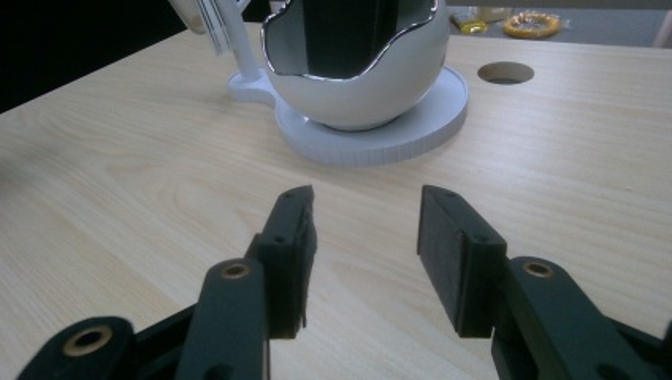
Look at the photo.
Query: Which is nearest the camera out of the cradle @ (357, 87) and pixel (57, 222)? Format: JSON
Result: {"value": "cradle @ (357, 87)"}
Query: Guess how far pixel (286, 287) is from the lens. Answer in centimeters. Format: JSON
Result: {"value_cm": 7.3}
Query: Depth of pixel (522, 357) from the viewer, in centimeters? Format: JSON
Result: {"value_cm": 6.4}
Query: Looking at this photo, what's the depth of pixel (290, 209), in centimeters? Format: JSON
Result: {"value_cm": 8.7}
